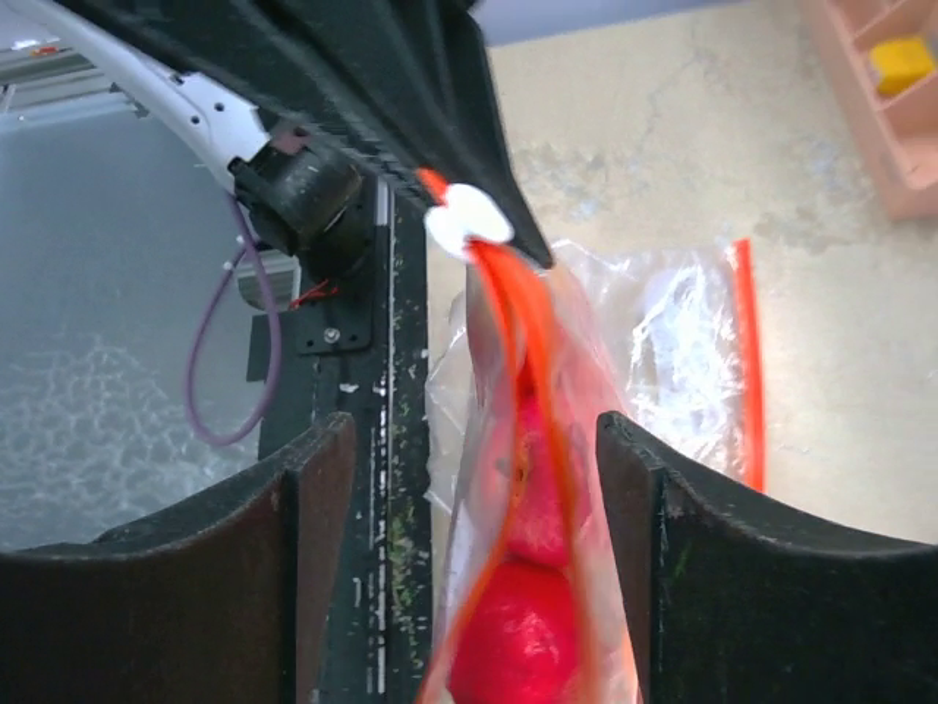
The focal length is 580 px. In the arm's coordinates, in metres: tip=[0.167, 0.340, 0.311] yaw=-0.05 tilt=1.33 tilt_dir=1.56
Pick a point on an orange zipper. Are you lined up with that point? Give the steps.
Orange zipper: pixel (515, 326)
Spot straight below the gripper: (546, 549)
Error right in the picture ≈ 0.015 m (measured parallel to the ground, though from here the point appears left of the landing spot)
Error up in the picture ≈ 0.010 m
Picture right, in the arm's axes = (cos(yaw), sin(yaw)) = (cos(-0.05), sin(-0.05)) = (0.999, -0.050)
Picture up, in the arm's axes = (-sin(yaw), cos(yaw)) = (0.050, 0.999)
Move = error right × picture right + error up × picture up = 0.015 × (0.999, -0.050) + 0.010 × (0.050, 0.999) = (0.015, 0.009) m
Goal = tip + move = (0.167, 0.340) + (0.015, 0.009) = (0.182, 0.349) m
Distance to move = √(0.015² + 0.009²) = 0.017 m
Lined up (within 0.02 m)? 0.017 < 0.02, so yes
